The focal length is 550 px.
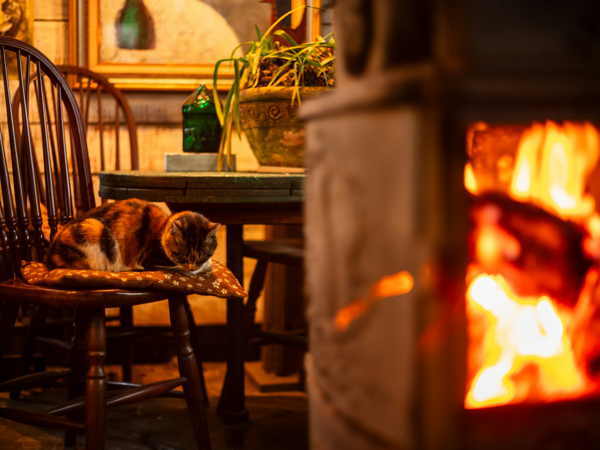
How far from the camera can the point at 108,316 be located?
229 cm

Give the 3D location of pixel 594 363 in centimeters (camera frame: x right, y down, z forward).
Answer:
(37, 17, 70)

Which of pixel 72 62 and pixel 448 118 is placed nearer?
pixel 448 118

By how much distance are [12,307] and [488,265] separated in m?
1.18

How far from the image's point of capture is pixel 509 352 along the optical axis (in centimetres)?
70

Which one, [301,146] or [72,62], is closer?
[301,146]

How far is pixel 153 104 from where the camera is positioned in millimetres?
2364

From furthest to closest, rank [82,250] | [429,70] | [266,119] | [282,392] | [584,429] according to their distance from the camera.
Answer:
[282,392], [266,119], [82,250], [584,429], [429,70]

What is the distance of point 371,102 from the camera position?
599 mm

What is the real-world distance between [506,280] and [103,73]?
2.05 m

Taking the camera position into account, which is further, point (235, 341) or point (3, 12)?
point (3, 12)

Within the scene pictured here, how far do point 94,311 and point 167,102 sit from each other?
135 centimetres

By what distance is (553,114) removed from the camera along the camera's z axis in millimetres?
589

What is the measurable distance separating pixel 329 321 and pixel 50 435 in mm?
1412

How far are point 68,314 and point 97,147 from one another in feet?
2.33

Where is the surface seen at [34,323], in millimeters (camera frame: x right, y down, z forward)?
(-871, 321, 1801)

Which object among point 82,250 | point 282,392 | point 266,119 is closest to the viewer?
point 82,250

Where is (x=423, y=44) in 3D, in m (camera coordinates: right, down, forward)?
(0.13, -0.19, 0.60)

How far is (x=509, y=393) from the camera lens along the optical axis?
2.28 ft

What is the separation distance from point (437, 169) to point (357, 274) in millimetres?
168

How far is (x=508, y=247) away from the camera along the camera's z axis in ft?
2.15

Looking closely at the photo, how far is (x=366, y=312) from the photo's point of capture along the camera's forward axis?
646 mm

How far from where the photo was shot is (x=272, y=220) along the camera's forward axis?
156 centimetres
